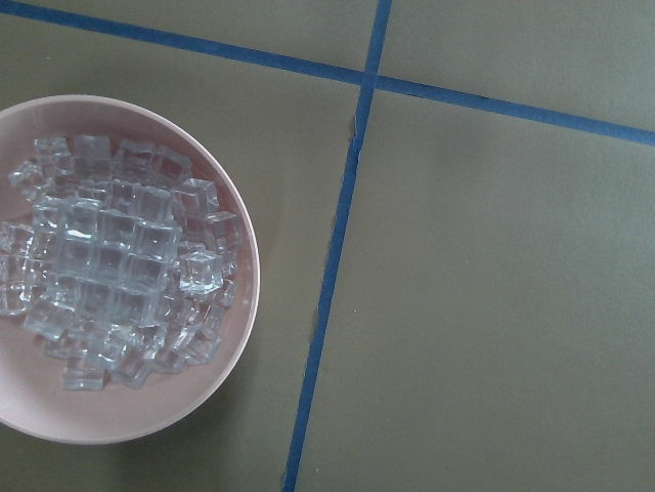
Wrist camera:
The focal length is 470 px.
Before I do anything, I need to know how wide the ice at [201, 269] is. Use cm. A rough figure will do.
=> The real width of the ice at [201, 269] is roughly 3 centimeters.
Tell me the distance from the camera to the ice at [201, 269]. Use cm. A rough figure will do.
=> The ice at [201, 269] has a depth from the camera of 32 centimeters.
